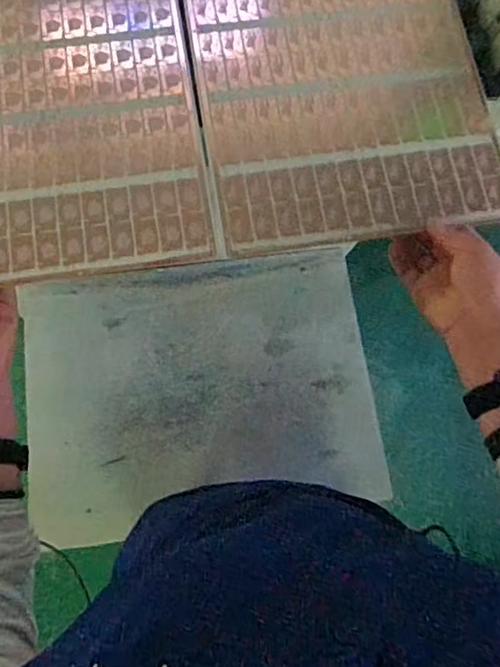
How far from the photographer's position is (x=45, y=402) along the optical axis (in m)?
0.96

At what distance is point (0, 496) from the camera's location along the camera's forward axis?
0.49 meters

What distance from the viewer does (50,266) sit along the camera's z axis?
0.53 meters

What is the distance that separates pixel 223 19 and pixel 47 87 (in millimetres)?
207

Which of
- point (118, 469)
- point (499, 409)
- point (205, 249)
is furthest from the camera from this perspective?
point (118, 469)

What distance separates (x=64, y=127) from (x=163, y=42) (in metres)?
0.14

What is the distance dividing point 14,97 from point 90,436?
0.59m

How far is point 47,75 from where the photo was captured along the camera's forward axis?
0.55m

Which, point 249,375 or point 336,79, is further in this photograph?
point 249,375

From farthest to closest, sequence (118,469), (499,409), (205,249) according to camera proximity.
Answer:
(118,469) → (205,249) → (499,409)

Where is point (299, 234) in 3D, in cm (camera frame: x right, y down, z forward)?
(4.8, -9.9, 55.8)

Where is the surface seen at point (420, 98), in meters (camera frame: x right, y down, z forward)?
(0.182, -0.251, 0.594)

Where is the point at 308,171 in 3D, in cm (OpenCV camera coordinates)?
(5.9, -16.4, 56.3)

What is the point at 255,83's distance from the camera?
1.885ft

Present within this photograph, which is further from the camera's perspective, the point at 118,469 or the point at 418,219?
the point at 118,469

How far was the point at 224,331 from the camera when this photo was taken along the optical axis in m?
1.03

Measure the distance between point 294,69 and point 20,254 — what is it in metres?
0.34

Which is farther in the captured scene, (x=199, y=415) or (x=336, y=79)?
(x=199, y=415)

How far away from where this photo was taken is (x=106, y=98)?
0.55 m

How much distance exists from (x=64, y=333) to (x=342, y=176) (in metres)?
0.60

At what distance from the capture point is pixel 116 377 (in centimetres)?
97.9

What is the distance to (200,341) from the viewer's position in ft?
3.35

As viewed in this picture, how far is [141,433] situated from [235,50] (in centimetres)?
64.2
